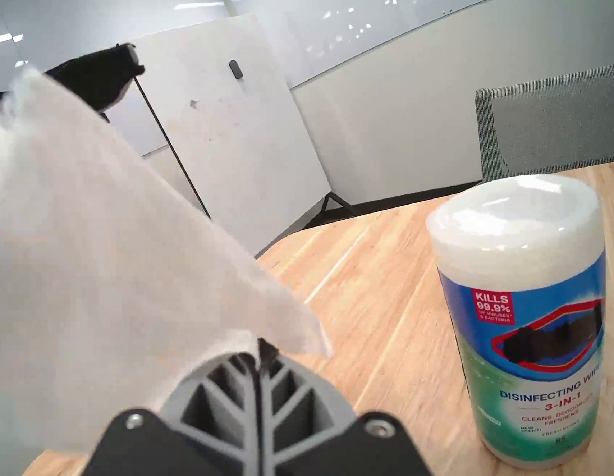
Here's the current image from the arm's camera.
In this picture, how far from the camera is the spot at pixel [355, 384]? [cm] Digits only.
42.5

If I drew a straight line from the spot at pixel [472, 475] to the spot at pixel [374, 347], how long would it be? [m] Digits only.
0.214

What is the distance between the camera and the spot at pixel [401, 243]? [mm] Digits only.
728

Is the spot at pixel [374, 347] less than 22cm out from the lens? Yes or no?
No

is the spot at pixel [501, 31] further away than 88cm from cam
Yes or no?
Yes

